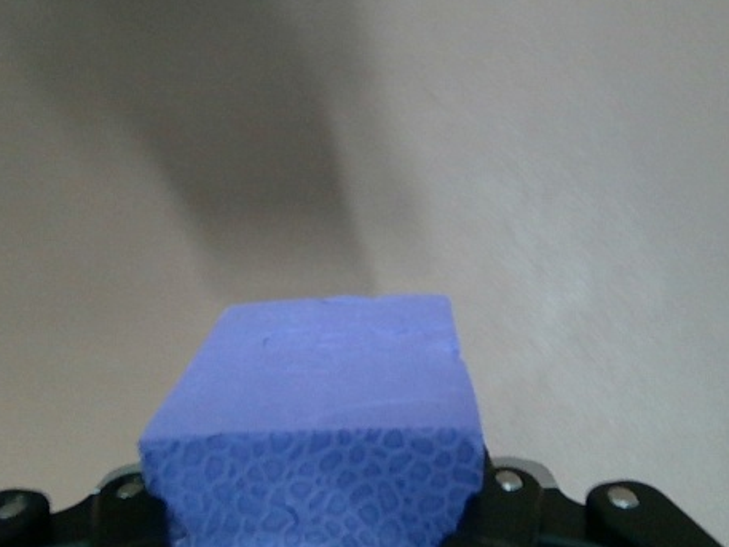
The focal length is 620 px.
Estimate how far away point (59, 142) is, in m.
0.26
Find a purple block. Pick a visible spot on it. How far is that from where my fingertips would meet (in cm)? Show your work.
Where the fingertips would meet: at (338, 420), depth ≈ 16.4 cm
Purple block: at (316, 444), depth ≈ 10.3 cm
Ahead = object depth − fingertip depth = 10.3 − 16.4 = -6.1 cm
Right of the fingertips ≈ 0.0 cm
Down from the fingertips ≈ -1.8 cm
Distance = √(ahead² + right² + down²) = √((-6.1)² + 0.0² + (-1.8)²) = 6.4 cm
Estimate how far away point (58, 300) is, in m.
0.28
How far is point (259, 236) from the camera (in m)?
0.27
